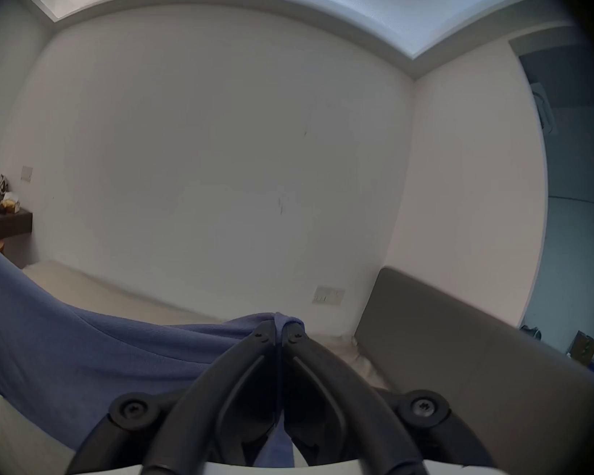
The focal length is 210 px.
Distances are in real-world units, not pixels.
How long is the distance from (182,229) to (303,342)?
949 mm

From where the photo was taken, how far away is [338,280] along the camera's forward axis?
1.102 meters

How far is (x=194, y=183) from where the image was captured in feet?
2.791

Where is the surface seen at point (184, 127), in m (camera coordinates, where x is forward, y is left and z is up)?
(0.795, 0.522, 0.529)

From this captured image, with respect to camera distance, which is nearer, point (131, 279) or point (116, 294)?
point (116, 294)

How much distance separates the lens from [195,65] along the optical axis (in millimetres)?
742

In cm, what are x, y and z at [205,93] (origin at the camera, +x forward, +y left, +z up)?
(78.9, 43.5, 71.4)

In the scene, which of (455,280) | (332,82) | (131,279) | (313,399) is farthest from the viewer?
(332,82)

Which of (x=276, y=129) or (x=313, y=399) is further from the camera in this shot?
(x=276, y=129)

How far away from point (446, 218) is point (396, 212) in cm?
34.7

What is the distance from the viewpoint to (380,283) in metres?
1.091

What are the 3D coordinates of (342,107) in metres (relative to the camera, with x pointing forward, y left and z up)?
(0.969, -0.263, 0.702)

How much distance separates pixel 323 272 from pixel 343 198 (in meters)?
0.400

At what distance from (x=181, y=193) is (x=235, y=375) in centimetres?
96.4

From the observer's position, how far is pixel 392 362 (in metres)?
0.797

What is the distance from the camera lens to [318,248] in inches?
41.12

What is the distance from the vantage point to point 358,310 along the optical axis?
1.169 m

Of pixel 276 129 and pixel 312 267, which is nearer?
pixel 276 129

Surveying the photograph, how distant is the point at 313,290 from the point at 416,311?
53.4 centimetres

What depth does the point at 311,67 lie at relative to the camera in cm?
89.4

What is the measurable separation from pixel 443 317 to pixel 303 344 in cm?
84.5

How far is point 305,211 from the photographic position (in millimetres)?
999

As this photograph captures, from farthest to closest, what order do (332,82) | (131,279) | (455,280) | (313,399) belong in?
(332,82) → (131,279) → (455,280) → (313,399)
